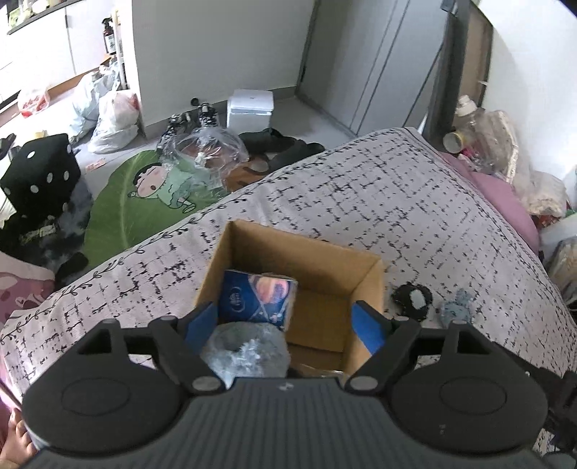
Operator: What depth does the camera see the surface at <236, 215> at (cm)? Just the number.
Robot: 35
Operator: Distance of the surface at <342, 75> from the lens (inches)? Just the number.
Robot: 45
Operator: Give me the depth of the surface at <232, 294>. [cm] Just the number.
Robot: 26
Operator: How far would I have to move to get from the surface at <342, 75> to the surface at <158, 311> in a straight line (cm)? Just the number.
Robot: 134
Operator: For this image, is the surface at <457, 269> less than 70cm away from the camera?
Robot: yes
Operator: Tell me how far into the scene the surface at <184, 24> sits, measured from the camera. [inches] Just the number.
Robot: 30
